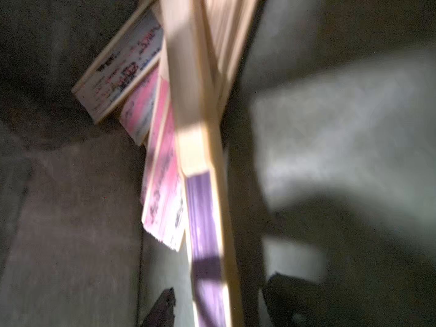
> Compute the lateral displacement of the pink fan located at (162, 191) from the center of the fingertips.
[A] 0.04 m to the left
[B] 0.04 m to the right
A
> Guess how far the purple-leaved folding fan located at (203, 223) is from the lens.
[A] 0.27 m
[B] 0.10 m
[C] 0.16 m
B
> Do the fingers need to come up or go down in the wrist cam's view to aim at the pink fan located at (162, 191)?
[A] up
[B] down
A
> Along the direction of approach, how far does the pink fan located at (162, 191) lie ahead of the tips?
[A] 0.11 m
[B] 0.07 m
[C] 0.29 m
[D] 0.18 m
B
